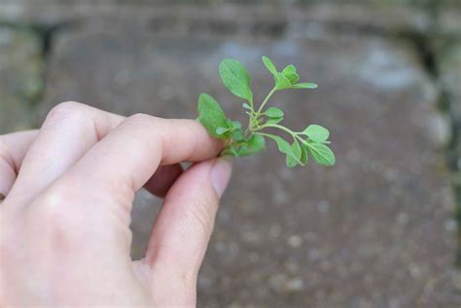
How much is the width of the green leaf at [211, 115]? [centimeters] Number only. 1.0
Figure out the length of the green leaf at [211, 115]. [centimeters] Number only. 1.9
